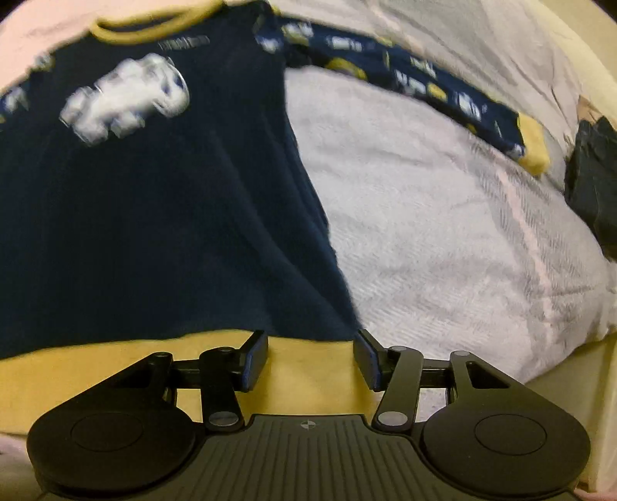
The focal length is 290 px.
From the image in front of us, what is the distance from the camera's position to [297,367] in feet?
0.593

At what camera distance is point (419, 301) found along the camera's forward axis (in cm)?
23.1

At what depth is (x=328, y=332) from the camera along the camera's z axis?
188 millimetres

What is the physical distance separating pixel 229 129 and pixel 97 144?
0.137 meters

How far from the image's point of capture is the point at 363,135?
26.8 centimetres

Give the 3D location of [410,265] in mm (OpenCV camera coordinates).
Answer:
(86, -4, 238)

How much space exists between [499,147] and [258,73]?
1.087 ft

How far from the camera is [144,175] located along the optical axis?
0.202 m

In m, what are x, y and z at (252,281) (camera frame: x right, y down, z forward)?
(-0.039, 0.008, 0.192)

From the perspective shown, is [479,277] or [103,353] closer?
[103,353]

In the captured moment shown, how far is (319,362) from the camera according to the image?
0.184 metres

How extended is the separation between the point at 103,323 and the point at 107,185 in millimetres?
119

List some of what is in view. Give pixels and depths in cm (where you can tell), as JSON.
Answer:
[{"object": "yellow hem", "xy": [115, 370]}, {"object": "blanket", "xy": [443, 231], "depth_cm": 25.6}]

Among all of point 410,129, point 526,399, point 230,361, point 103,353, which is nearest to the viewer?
point 526,399

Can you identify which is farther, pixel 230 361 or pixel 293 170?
pixel 293 170

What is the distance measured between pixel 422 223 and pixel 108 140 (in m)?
0.314

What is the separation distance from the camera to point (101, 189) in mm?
193

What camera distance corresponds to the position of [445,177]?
0.910ft
